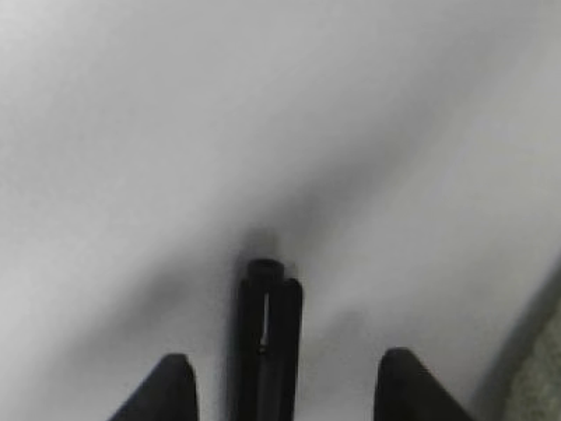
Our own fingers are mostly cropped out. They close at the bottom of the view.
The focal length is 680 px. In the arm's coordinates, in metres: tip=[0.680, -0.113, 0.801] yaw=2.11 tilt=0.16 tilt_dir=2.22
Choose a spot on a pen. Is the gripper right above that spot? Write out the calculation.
Pen: at (269, 301)
Spot straight below the gripper: (274, 349)
Error right in the picture ≈ -0.001 m
Error up in the picture ≈ 0.010 m
Picture right, in the arm's axes = (cos(yaw), sin(yaw)) = (cos(2.11), sin(2.11)) = (-0.513, 0.858)
Picture up, in the arm's axes = (-sin(yaw), cos(yaw)) = (-0.858, -0.513)
Move = error right * picture right + error up * picture up = -0.001 * (-0.513, 0.858) + 0.010 * (-0.858, -0.513) = (-0.008, -0.006) m
New position = tip + move = (0.680, -0.113) + (-0.008, -0.006) = (0.672, -0.119) m
Distance to move = sqrt((-0.008)^2 + (-0.006)^2) = 0.010 m
Lined up (within 0.02 m)? 0.010 < 0.02, so yes
